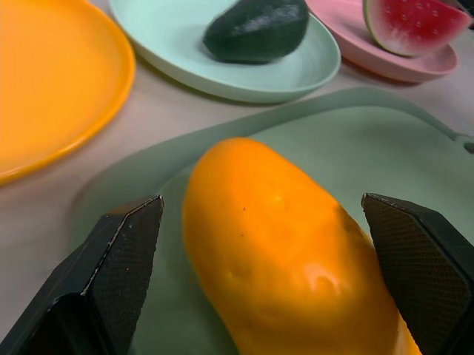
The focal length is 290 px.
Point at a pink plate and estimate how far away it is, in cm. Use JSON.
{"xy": [369, 55], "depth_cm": 28.1}
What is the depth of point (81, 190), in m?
0.137
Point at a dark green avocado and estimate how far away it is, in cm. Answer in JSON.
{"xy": [259, 31], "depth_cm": 21.0}
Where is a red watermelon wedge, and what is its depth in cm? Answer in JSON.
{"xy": [410, 27], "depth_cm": 29.6}
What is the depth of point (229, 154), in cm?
10.7
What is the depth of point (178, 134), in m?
0.176
